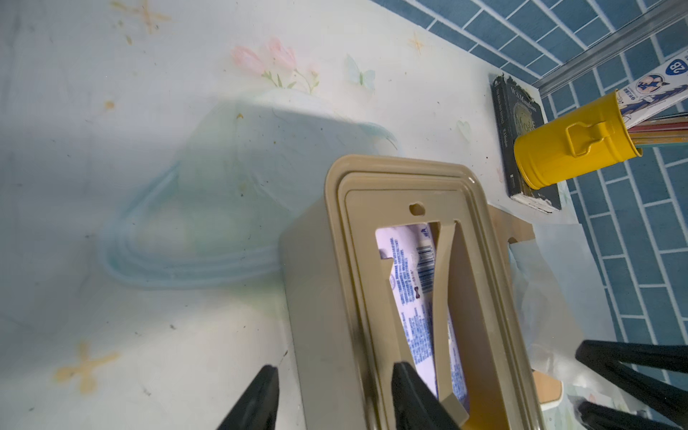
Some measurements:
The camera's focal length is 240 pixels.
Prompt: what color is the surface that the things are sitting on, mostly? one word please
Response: white

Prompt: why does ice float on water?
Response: ice is less dense than liquid water because its molecules spread out into an open crystal structure when it freezes.

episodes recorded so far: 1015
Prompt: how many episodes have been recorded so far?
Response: 1015 episodes

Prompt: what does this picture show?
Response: a beige plastic container with a printed packet inside sits on a painted white surface, with a yellow mug-like holder and a blue tiled wall nearby.

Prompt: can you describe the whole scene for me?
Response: a beige container with an open slot on top stands on a pale surface painted with flowers and soft colors, and there's a white and purple printed packet inside it. a yellow holder with papers in it and a dark book-like item are near a blue tiled wall. black gripper fingers reach in from the edges.

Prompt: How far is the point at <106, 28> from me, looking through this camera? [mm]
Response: 160mm

